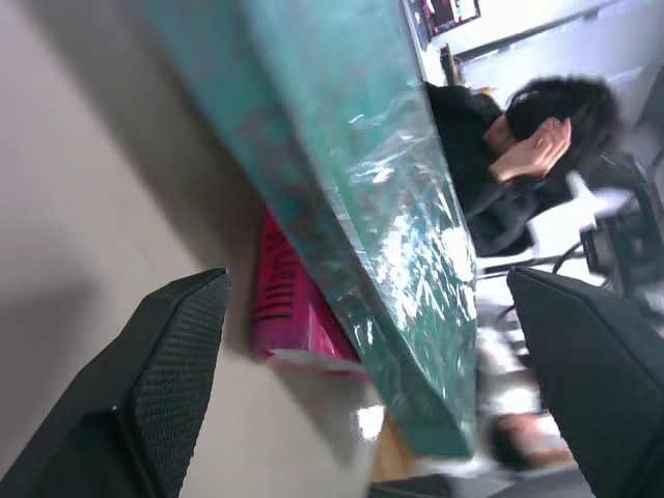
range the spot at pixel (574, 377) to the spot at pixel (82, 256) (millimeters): 106
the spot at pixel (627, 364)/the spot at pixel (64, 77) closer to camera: spot at pixel (627, 364)
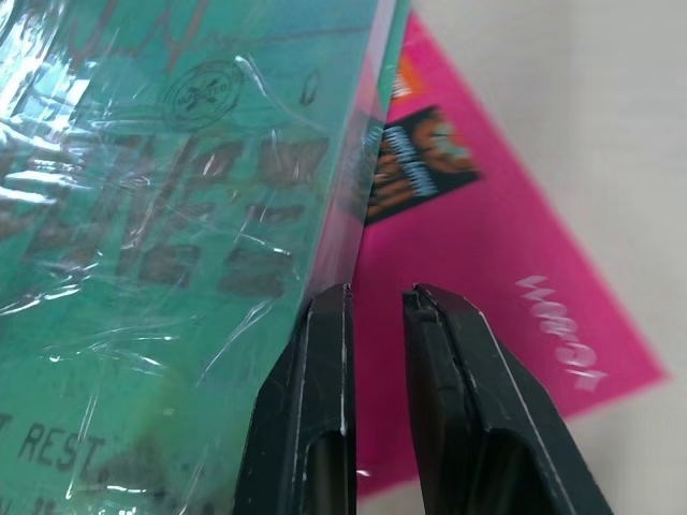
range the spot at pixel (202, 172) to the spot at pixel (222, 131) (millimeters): 14
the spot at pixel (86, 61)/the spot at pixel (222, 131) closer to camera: spot at pixel (222, 131)
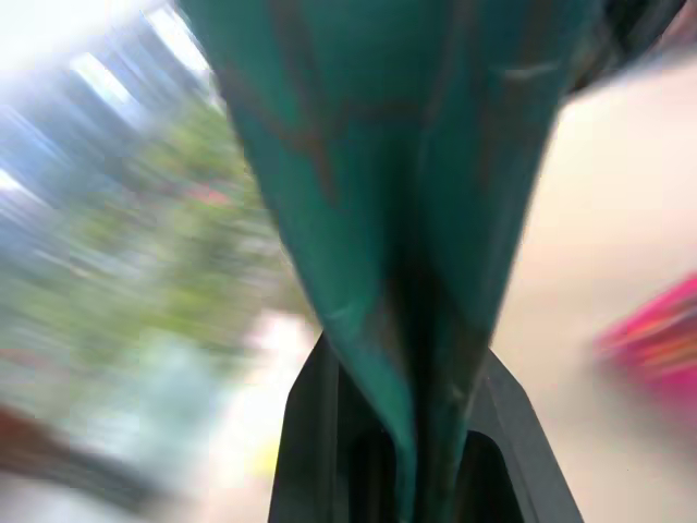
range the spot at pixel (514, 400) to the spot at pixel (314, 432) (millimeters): 32
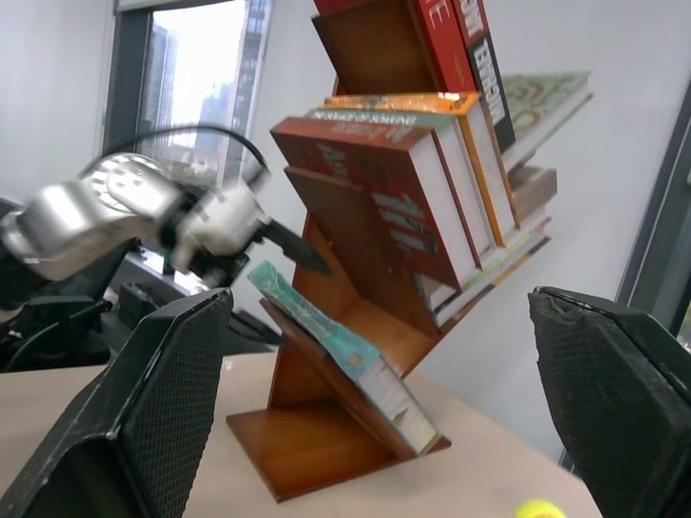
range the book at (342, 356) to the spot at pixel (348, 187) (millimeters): 164
